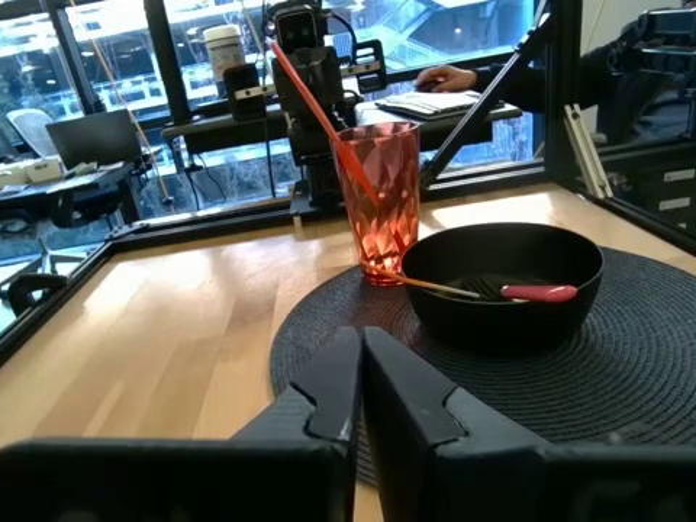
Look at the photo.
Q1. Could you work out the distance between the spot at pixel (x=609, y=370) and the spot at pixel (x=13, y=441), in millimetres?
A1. 465

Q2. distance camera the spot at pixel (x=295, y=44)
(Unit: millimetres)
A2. 566

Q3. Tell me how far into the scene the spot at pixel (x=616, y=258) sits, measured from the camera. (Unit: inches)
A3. 19.4

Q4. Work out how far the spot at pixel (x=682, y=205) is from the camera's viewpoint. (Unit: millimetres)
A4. 789

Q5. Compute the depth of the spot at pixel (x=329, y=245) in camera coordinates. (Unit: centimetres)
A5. 67.3

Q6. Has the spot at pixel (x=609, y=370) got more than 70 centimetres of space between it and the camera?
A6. Nope

